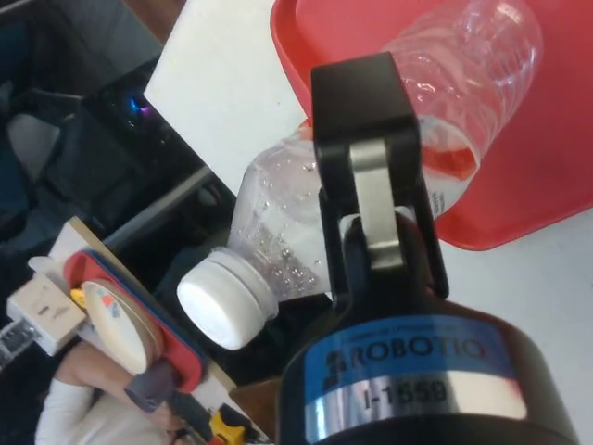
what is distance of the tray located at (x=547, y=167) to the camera Along the camera's viewing axis, the tray located at (x=547, y=167) is 1.3 feet out.
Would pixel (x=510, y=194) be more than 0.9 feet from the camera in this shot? Yep.
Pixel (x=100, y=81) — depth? Relative to the camera, pixel (x=100, y=81) sits at a depth of 6.6 feet.
